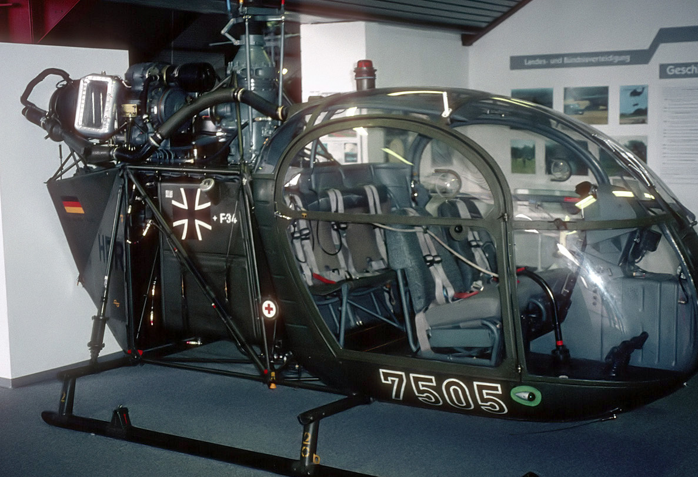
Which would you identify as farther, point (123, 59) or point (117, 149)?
point (123, 59)

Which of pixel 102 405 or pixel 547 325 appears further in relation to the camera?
pixel 102 405

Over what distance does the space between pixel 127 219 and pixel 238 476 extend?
1.53 metres

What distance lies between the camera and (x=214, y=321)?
165 inches

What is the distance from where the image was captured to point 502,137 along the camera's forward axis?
3.63 m

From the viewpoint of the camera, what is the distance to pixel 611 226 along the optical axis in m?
3.16

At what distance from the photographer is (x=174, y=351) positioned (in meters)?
4.52

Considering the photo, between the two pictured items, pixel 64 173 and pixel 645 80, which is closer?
pixel 64 173

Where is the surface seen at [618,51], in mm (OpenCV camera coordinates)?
(2716, -1883, 8079)

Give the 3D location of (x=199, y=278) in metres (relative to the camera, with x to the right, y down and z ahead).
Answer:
(-0.76, 0.20, 4.03)

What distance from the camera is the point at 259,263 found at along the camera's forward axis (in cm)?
383

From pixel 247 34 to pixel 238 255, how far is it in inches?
49.0

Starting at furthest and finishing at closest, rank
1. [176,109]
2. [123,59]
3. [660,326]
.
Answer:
[123,59]
[176,109]
[660,326]

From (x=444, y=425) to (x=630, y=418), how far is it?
1.02 m

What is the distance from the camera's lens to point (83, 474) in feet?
12.0

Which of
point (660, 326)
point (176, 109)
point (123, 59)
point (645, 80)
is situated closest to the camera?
point (660, 326)

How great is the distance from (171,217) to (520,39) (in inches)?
227

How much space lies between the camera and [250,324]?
13.2ft

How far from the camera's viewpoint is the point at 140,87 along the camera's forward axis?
458cm

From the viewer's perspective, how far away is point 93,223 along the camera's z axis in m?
4.71

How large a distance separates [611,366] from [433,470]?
934 mm

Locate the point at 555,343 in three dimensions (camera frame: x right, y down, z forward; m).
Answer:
(0.98, 0.50, 3.80)

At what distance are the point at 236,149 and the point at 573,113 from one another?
4.08 m
